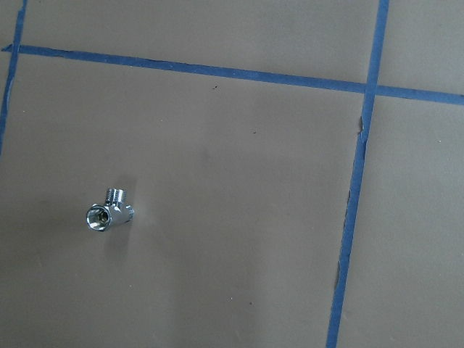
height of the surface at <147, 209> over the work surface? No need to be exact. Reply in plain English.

Relative to the work surface, the height of the surface at <147, 209> is 0 mm.

